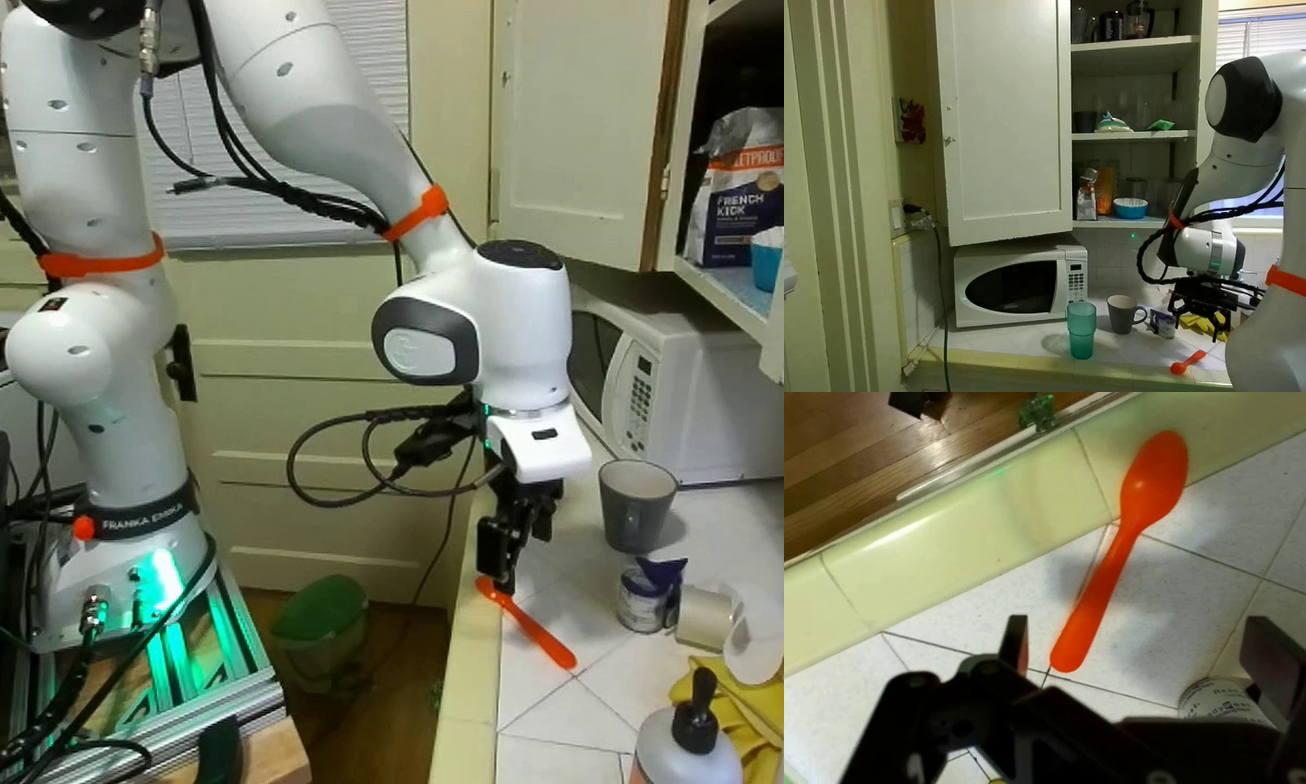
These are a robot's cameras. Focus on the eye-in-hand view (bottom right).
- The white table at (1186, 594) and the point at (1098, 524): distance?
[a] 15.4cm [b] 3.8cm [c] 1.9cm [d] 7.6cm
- [d] 7.6cm
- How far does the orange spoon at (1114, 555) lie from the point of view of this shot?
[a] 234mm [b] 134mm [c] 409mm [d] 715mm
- [a] 234mm
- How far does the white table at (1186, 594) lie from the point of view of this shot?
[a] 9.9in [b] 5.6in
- [a] 9.9in
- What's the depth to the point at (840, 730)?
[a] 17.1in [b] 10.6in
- [b] 10.6in
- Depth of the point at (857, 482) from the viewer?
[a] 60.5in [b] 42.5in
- [b] 42.5in
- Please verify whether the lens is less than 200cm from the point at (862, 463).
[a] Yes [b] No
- [a] Yes
